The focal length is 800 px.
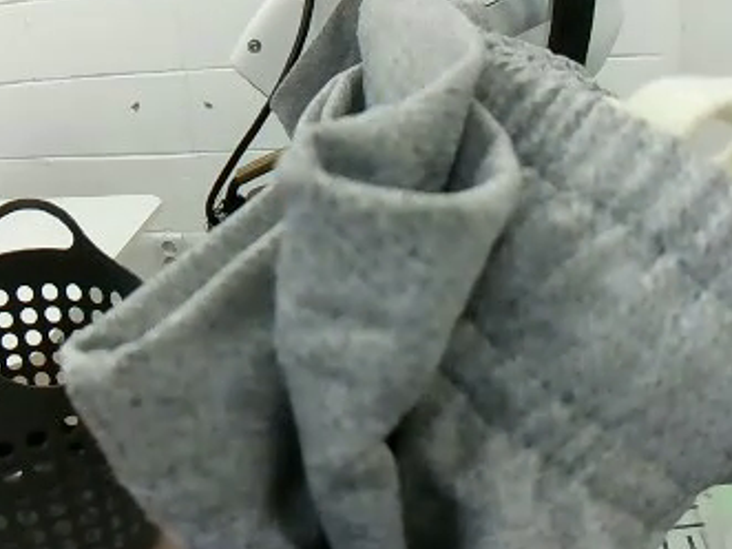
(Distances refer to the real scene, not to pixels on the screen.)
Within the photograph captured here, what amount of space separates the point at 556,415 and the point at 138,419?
44mm

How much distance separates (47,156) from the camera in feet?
5.867

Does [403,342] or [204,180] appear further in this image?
[204,180]

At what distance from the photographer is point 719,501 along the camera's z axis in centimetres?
81.0

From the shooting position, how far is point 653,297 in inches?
3.16

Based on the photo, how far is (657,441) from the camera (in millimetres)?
82

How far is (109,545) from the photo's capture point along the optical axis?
21.50 inches

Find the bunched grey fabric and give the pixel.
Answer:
[461, 328]

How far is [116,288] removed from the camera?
0.607 metres

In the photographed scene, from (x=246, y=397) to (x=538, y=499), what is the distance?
33 millimetres

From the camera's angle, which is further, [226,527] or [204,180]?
[204,180]

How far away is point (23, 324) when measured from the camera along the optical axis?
636mm

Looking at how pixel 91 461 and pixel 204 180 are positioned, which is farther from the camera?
pixel 204 180

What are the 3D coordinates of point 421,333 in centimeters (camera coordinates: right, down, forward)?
(0.5, 0.6, 7.7)

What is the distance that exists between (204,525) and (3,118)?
1.925m

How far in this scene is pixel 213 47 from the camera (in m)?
1.686

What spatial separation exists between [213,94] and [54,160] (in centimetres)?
43.3

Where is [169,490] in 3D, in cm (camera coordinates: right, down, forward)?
(-2.0, 2.3, 8.0)
